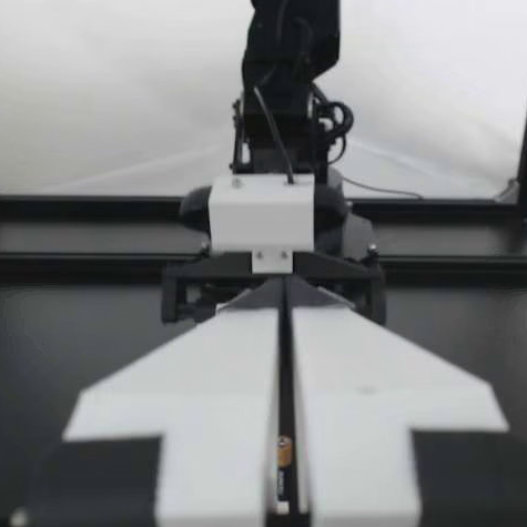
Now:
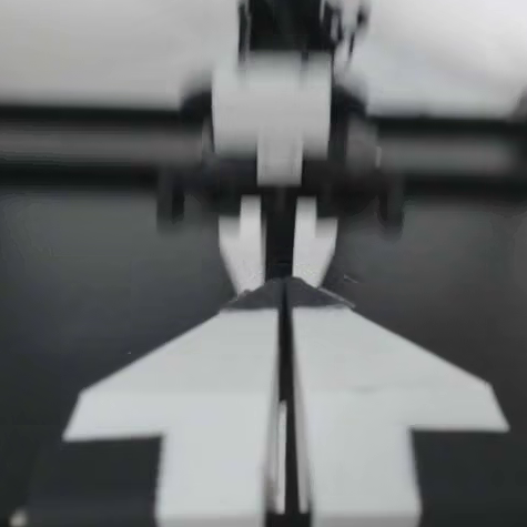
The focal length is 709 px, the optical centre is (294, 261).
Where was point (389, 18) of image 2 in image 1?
[380, 112]
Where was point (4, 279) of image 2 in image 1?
[16, 366]
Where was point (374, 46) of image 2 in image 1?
[366, 137]
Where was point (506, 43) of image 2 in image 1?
[491, 132]
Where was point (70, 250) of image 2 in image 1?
[78, 337]
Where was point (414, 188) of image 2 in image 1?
[407, 270]
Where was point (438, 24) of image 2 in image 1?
[426, 116]
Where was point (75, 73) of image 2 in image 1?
[85, 169]
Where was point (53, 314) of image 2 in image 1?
[62, 399]
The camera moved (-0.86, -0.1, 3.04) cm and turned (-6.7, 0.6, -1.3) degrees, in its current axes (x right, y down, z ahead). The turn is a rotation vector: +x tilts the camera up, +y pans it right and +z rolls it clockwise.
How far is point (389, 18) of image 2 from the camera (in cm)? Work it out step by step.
Same point in image 1: (380, 112)
Lens distortion: small
Corrected for the turn = (380, 112) rotated by (6.7, -0.6, 1.3) degrees = (380, 25)
Shift in x = 380 − 389 = -9 px, too small to triangulate
Depth ≈ 86.8 cm
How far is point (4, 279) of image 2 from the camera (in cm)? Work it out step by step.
Same point in image 1: (16, 366)
Lens distortion: small
Corrected for the turn = (16, 366) rotated by (6.7, -0.6, 1.3) degrees = (9, 276)
Shift in x = 9 − 4 = 5 px, too small to triangulate
Depth ≈ 59.4 cm
